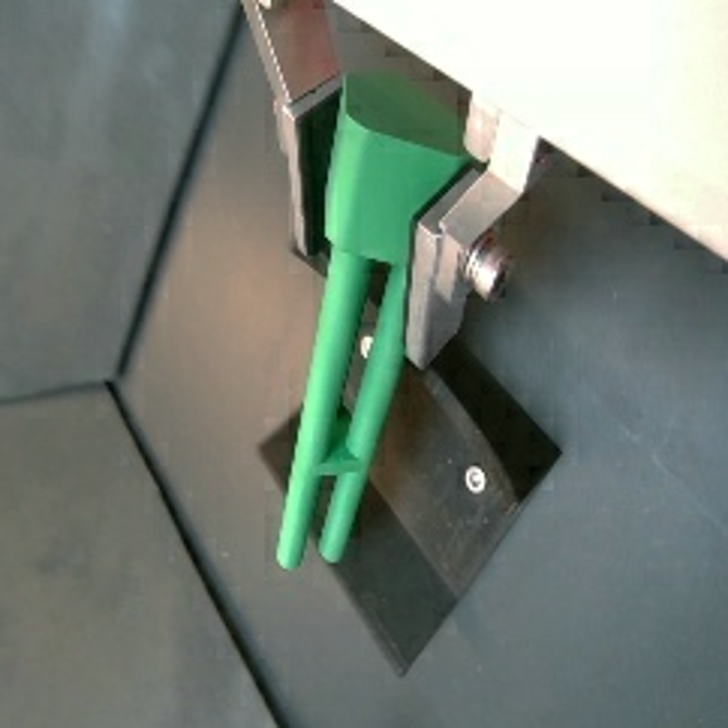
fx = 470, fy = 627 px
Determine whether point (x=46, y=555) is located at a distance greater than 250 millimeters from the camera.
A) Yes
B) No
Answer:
A
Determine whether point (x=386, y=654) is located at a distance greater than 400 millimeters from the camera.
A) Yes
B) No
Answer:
B
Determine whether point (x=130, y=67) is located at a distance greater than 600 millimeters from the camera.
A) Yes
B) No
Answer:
B
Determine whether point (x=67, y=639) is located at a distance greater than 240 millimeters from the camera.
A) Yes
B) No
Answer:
A
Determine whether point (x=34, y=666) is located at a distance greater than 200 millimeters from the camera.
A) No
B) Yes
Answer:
B
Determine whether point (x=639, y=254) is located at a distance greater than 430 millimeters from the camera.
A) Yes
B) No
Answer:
B
